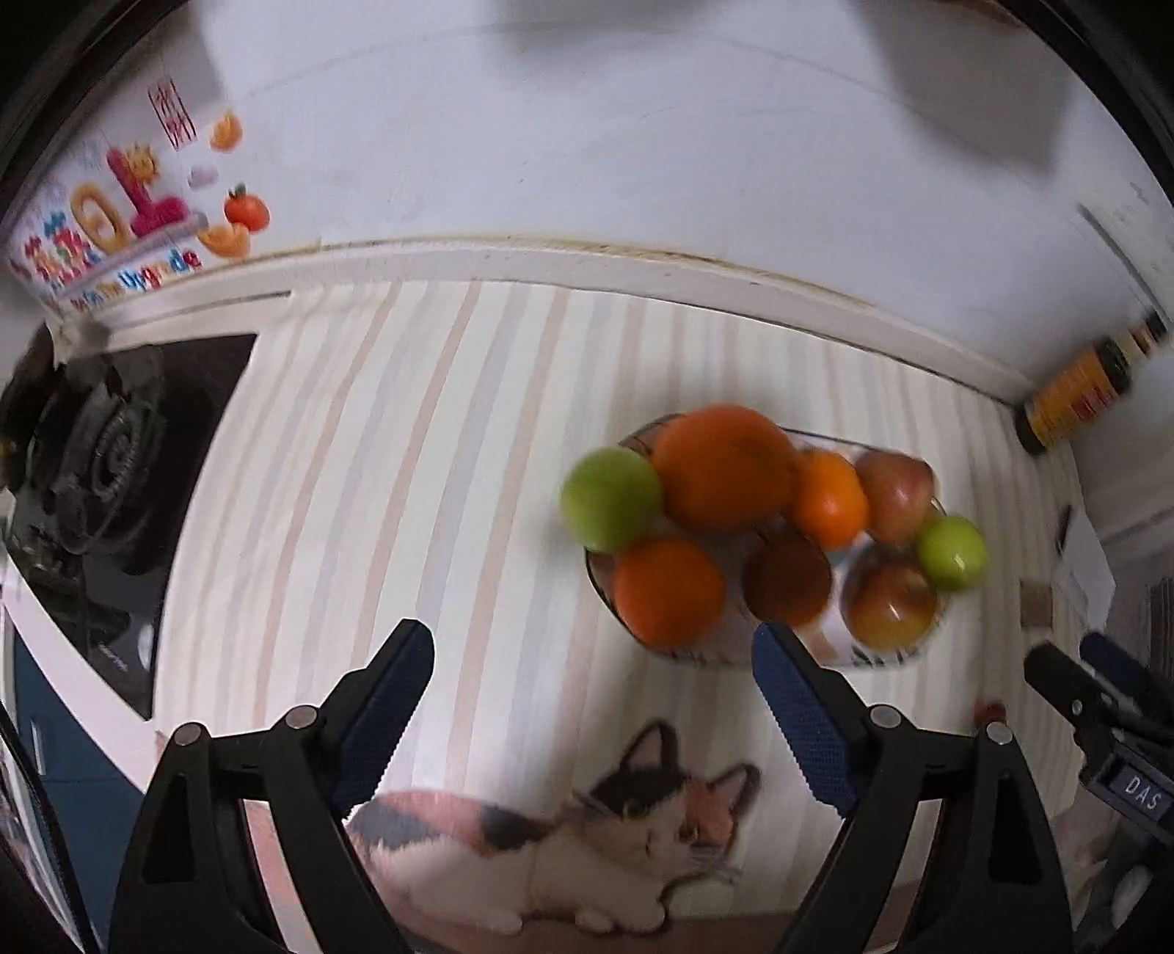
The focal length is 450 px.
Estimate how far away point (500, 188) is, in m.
0.27
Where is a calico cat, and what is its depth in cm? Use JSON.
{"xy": [588, 837], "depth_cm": 22.0}
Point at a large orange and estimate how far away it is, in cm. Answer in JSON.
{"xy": [723, 467], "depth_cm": 21.8}
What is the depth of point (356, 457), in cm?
30.0
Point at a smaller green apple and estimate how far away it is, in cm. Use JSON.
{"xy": [952, 551], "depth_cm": 21.7}
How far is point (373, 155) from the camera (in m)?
0.24
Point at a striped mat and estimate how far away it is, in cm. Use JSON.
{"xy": [353, 470], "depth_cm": 29.7}
